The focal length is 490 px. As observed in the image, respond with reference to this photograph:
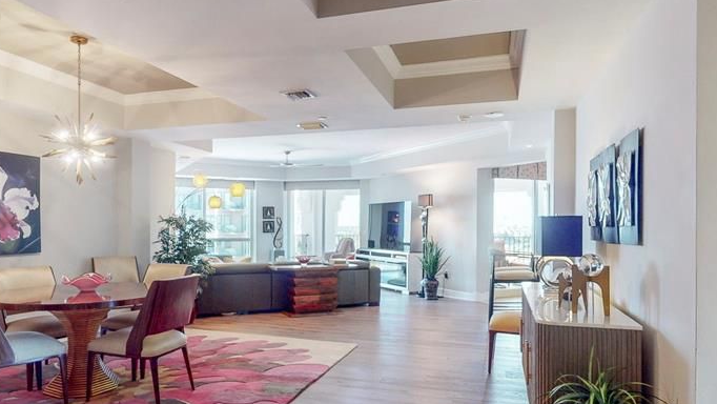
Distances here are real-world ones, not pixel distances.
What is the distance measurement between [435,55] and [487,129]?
3694 millimetres

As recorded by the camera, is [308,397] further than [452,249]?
No

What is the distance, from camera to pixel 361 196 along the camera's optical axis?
457 inches

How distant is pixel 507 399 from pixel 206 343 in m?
3.11

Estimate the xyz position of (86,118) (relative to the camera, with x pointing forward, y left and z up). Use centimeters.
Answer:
(522, 304, 93)

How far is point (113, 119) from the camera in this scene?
5.68 metres

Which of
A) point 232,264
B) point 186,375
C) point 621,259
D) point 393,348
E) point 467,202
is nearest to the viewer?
point 621,259

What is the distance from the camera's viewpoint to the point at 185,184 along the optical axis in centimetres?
1071

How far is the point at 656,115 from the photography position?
2486 millimetres

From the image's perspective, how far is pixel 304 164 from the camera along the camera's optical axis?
11.6m

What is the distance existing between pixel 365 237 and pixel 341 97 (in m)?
7.09

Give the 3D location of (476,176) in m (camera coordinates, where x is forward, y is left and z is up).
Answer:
(9.12, -2.07, 0.44)

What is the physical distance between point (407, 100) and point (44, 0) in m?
3.33

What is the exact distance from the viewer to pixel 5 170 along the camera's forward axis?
15.1 ft

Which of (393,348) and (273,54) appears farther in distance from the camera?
(393,348)

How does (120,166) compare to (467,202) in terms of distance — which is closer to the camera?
(120,166)

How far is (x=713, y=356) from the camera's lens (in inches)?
77.0

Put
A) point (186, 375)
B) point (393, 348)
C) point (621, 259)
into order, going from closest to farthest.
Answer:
1. point (621, 259)
2. point (186, 375)
3. point (393, 348)

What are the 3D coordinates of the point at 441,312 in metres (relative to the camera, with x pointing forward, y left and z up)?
(7.62, -1.23, -1.71)

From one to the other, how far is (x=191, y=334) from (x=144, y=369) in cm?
155

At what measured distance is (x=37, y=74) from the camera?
15.3 feet

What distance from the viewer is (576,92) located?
4414mm

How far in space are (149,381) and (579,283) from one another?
10.8 feet
